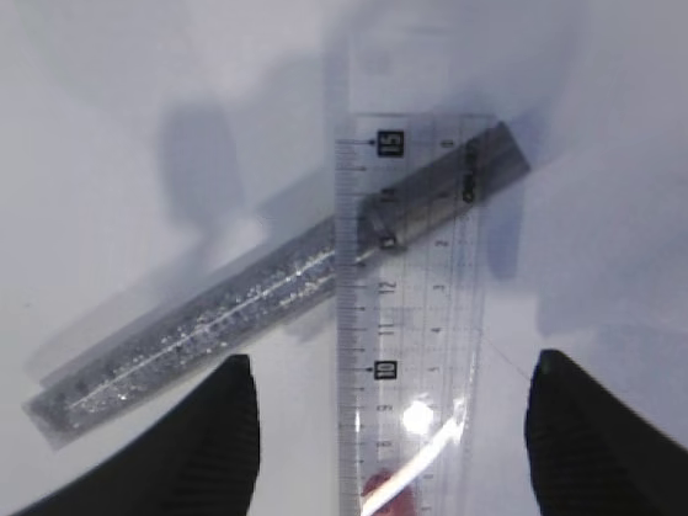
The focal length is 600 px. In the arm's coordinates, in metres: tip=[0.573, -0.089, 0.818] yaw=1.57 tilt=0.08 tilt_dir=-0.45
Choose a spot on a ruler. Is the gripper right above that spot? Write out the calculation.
Ruler: at (406, 378)
Spot straight below the gripper: (392, 305)
Gap right in the picture ≈ 0.004 m
Gap up in the picture ≈ -0.020 m
Picture right, in the arm's axes = (cos(yaw), sin(yaw)) = (cos(1.57), sin(1.57)) = (0.001, 1.000)
Picture up, in the arm's axes = (-sin(yaw), cos(yaw)) = (-1.000, 0.001)
Move = gap right * picture right + gap up * picture up = 0.004 * (0.001, 1.000) + (-0.020) * (-1.000, 0.001) = (0.020, 0.004) m
Goal = tip + move = (0.573, -0.089) + (0.020, 0.004) = (0.593, -0.085) m
Distance to move = sqrt(0.020^2 + 0.004^2) = 0.02040 m
Lined up (within 0.02 m)? 0.02040 >= 0.02, so no
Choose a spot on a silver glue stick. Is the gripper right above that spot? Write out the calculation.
Silver glue stick: at (223, 322)
Spot straight below the gripper: (392, 305)
Gap right in the picture ≈ -0.038 m
Gap up in the picture ≈ -0.001 m
Picture right, in the arm's axes = (cos(yaw), sin(yaw)) = (cos(1.57), sin(1.57)) = (0.001, 1.000)
Picture up, in the arm's axes = (-sin(yaw), cos(yaw)) = (-1.000, 0.001)
Move = gap right * picture right + gap up * picture up = -0.038 * (0.001, 1.000) + (-0.001) * (-1.000, 0.001) = (0.001, -0.038) m
Goal = tip + move = (0.573, -0.089) + (0.001, -0.038) = (0.574, -0.127) m
Distance to move = sqrt(0.001^2 + (-0.038)^2) = 0.038 m
Lined up (within 0.02 m)? 0.038 >= 0.02, so no
